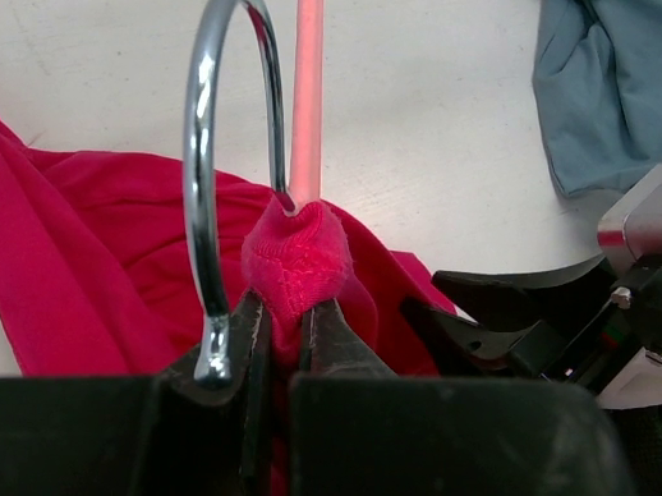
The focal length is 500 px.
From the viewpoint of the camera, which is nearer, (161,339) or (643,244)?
(643,244)

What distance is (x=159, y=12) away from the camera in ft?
1.268

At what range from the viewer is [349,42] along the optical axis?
42.5cm

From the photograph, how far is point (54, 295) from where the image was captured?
303mm

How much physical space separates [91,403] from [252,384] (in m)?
0.046

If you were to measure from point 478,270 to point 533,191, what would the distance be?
0.306 feet

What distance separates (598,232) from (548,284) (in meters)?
0.081

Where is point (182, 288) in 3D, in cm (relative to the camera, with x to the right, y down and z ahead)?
(-10.6, 2.8, 35.3)

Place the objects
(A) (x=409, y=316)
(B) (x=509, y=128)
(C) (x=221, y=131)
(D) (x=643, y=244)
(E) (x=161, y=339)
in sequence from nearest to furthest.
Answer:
(D) (x=643, y=244) → (A) (x=409, y=316) → (E) (x=161, y=339) → (C) (x=221, y=131) → (B) (x=509, y=128)

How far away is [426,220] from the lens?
414mm

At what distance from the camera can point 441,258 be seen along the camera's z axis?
1.350ft

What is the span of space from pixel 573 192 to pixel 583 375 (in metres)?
0.304

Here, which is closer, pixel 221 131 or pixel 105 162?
pixel 105 162

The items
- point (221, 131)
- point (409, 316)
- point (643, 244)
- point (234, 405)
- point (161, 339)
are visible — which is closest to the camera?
point (234, 405)

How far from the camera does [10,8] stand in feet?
1.172

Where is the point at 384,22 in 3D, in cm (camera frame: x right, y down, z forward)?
(4.7, -19.9, 43.8)

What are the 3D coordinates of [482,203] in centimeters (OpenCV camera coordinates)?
(12.8, -3.8, 43.0)

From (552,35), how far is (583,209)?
0.545 feet

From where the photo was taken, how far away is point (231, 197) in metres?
0.361

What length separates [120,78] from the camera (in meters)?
0.370

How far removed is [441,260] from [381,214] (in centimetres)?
6.2

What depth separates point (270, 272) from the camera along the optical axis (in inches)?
4.61
